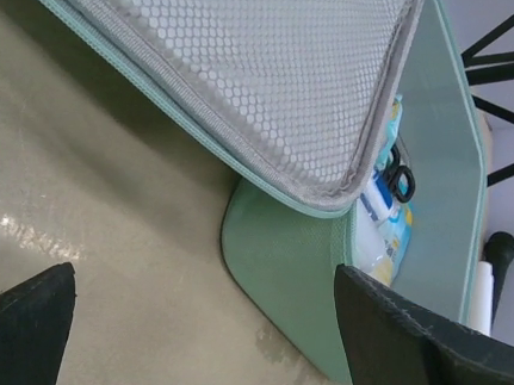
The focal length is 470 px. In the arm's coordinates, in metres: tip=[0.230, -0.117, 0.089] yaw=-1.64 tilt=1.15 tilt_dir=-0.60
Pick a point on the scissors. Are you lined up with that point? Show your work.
Scissors: at (396, 175)
Where the gripper would land if lowered straight down: (69, 264)
Error right in the picture ≈ 0.305 m
Error up in the picture ≈ 0.065 m
Picture right, in the arm's axes = (cos(yaw), sin(yaw)) = (cos(-1.64), sin(-1.64)) = (-0.069, -0.998)
Picture up, in the arm's axes = (-sin(yaw), cos(yaw)) = (0.998, -0.069)
Move = error right × picture right + error up × picture up = 0.305 × (-0.069, -0.998) + 0.065 × (0.998, -0.069) = (0.044, -0.309) m
New position = tip + move = (0.230, -0.117) + (0.044, -0.309) = (0.274, -0.426) m
Distance to move = √(0.044² + (-0.309)²) = 0.312 m
Lined up (within 0.02 m)? 0.312 ≥ 0.02, so no
